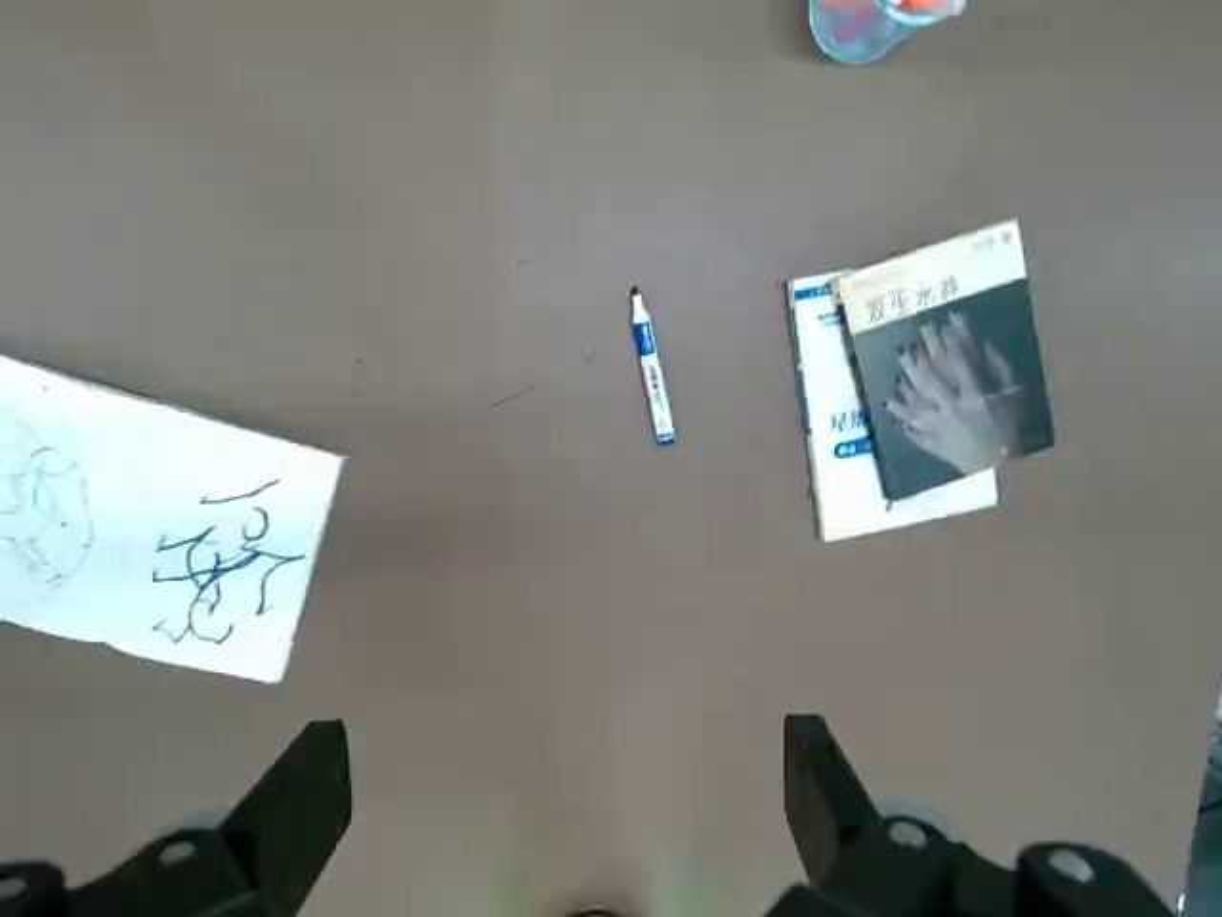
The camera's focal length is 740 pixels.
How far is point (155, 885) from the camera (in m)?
0.090
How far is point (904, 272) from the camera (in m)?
0.627
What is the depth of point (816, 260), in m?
0.643
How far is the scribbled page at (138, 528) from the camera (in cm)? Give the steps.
True size ≈ 20.8 cm
Edges: (108, 643), (172, 407)
Apparent size = √((172 − 108)² + (643 − 407)²) = 245 px
Distance from the camera = focal length × true size / apparent size = 740 × 20.8 / 245 = 62.8 cm
